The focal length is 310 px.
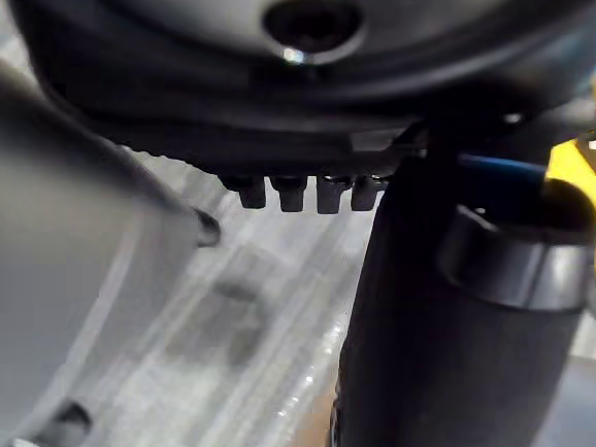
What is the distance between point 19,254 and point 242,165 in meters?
0.062

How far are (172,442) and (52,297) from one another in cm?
65.2

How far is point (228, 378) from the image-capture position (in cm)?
61.6

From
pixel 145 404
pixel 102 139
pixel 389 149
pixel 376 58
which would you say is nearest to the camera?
pixel 376 58

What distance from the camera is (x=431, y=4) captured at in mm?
37

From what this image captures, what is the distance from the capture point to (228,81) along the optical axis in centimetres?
4.6

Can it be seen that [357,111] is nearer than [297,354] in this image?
Yes

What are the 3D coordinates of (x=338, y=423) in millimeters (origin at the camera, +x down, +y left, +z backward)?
(54, -11, -81)

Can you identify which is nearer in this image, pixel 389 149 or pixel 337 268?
pixel 389 149

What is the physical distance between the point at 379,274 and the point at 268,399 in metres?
0.698

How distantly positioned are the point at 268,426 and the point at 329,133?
0.751 metres

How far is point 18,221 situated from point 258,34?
0.080 m

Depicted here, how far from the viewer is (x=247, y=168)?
8.0cm

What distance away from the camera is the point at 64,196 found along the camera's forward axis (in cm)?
9.2

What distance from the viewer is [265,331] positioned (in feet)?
2.101

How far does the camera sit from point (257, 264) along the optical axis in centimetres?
63.1

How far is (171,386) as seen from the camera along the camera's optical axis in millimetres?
580

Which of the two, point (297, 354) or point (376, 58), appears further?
point (297, 354)

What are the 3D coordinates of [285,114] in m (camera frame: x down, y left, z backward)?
(-0.018, 0.002, -0.050)

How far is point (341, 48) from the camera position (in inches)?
1.66

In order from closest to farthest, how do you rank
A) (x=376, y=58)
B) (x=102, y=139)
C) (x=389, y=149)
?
(x=376, y=58) < (x=389, y=149) < (x=102, y=139)

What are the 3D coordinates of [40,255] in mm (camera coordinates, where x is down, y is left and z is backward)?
(9, 70, -86)

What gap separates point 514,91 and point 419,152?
1.7cm
